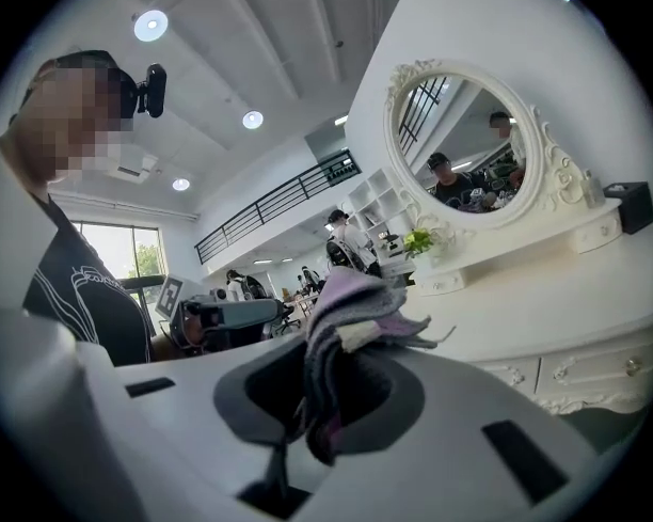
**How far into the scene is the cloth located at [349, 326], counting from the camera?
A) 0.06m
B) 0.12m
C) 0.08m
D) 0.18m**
C)

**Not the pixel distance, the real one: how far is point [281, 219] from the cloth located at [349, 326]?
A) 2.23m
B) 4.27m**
B)

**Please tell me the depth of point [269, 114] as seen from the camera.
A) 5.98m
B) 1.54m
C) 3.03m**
C)

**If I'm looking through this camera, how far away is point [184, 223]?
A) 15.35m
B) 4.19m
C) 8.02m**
B)

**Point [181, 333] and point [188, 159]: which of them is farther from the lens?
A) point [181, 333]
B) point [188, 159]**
B)

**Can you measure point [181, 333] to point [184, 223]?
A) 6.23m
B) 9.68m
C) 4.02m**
A)

